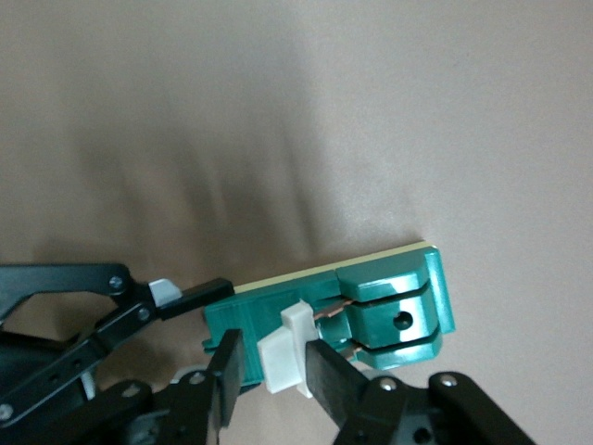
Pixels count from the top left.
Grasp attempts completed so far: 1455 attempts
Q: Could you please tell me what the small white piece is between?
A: The black gripper fingers
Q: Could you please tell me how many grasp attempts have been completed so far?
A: So far, 1455 grasp attempts have been completed.
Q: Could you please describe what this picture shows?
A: A black robotic gripper is positioned around the white part of a green electrical switch, against a plain beige surface.
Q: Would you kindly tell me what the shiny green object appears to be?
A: It appears to be an electrical load switch.
Q: Can you see whether the load switch located at (371, 306) or point (550, 228) is farther from the camera?
A: Point (550, 228) is more distant.
